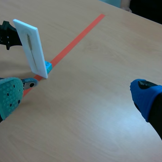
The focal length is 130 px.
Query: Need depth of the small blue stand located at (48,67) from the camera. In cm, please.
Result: 35.5 cm
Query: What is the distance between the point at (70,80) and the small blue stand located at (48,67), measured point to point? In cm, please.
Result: 6.8 cm
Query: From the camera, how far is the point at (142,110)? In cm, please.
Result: 9.5 cm
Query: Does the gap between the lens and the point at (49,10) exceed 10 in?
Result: Yes
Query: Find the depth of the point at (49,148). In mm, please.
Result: 267 mm
